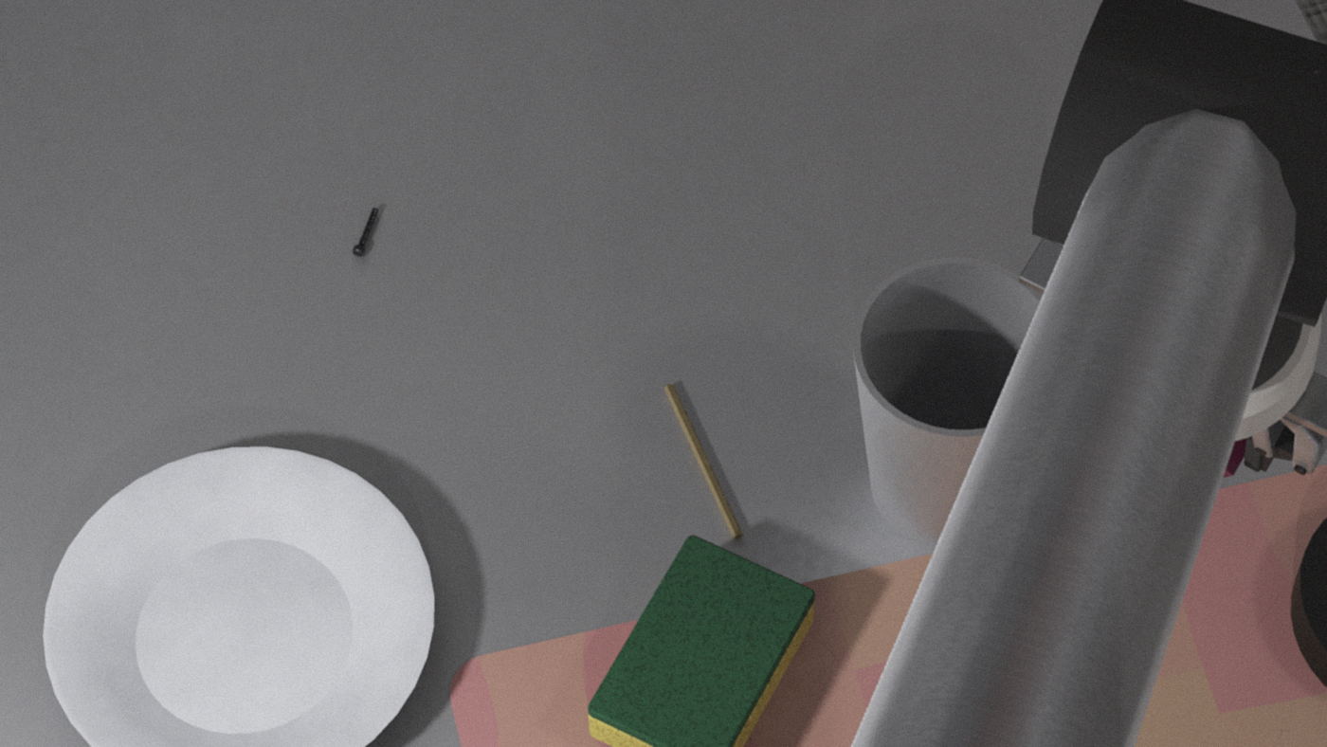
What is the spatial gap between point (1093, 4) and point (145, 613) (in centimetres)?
52.9

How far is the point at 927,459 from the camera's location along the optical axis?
4.085ft

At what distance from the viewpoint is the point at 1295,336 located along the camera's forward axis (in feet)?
3.300

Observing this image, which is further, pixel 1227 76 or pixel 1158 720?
pixel 1158 720

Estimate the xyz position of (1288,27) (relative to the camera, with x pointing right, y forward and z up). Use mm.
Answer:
(294, 1465, 162)

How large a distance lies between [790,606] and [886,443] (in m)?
0.081

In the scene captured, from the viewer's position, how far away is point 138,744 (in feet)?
4.146

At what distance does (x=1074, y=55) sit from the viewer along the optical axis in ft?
4.782

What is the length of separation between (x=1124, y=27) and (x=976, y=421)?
1.536 ft

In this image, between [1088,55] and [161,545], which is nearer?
[1088,55]

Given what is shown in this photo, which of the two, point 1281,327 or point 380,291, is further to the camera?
point 380,291

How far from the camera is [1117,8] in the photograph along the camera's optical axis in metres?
0.889

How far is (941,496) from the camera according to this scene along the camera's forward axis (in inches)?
50.21

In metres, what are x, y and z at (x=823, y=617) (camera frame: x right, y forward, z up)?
(0.067, 1.306, -0.102)

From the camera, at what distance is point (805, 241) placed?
4.610 ft

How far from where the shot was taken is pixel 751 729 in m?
1.274

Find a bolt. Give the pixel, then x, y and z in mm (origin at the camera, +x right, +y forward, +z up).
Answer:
(360, 247), at (-136, 1399, 56)

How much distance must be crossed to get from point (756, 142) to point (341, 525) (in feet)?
0.894
